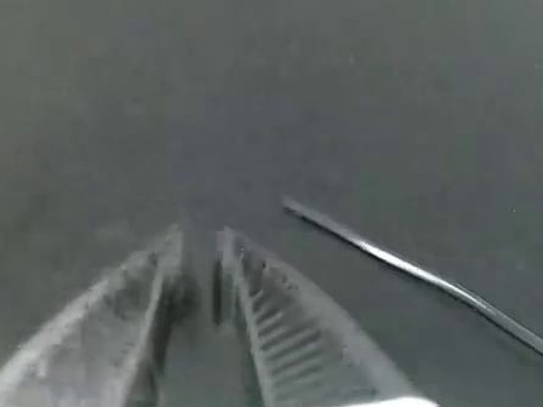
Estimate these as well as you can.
[INFO] depth to the point at (x=470, y=198): 23.6 centimetres
[INFO] the point at (x=527, y=330) observed depth: 20.5 centimetres
[INFO] farther target (the point at (x=192, y=253), the point at (x=116, y=52)): the point at (x=116, y=52)
[INFO] distance camera to the point at (x=206, y=401): 18.1 centimetres
[INFO] the point at (x=201, y=259)–the point at (x=470, y=198) distance: 11.5 centimetres
[INFO] range to the point at (x=201, y=259): 20.7 centimetres
